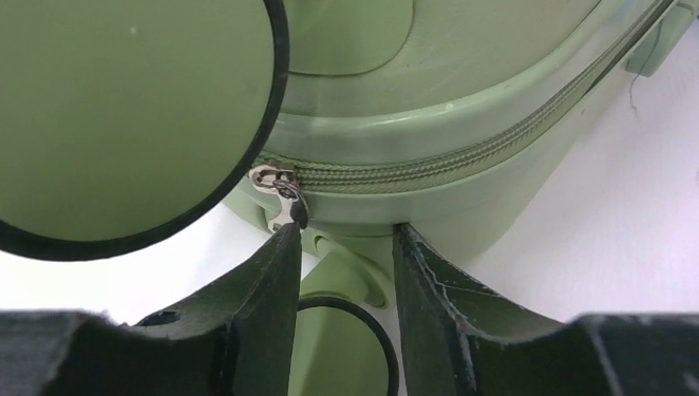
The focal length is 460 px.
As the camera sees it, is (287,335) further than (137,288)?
No

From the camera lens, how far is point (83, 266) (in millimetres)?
258

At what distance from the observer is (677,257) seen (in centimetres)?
22.5

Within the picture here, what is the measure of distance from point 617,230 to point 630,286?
0.104 feet

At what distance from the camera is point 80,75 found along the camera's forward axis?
0.185ft

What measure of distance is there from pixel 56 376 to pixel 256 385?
5.0cm

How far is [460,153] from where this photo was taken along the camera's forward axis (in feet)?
0.406

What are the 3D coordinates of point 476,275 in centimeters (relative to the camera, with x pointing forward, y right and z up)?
(23.1, 6.4, -3.9)

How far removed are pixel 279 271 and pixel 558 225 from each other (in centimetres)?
19.0

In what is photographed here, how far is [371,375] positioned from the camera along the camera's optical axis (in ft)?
0.556

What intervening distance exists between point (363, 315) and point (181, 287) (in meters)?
0.119

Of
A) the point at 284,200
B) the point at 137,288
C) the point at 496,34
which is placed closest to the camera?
the point at 496,34

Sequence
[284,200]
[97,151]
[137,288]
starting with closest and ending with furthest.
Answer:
[97,151], [284,200], [137,288]

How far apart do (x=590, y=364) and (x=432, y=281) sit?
6.0 centimetres

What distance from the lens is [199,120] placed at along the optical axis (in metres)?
0.074

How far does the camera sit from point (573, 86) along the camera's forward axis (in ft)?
0.456

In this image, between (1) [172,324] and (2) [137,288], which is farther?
(2) [137,288]

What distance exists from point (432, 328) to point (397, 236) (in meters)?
0.052

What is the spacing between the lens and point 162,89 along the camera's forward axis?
0.217ft

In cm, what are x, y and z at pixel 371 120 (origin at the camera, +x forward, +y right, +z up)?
(11.2, 0.5, 1.9)

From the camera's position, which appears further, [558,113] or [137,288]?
[137,288]

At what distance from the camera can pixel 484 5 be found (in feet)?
0.323

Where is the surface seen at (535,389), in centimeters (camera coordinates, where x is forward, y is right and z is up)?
(4.3, 1.7, -1.8)
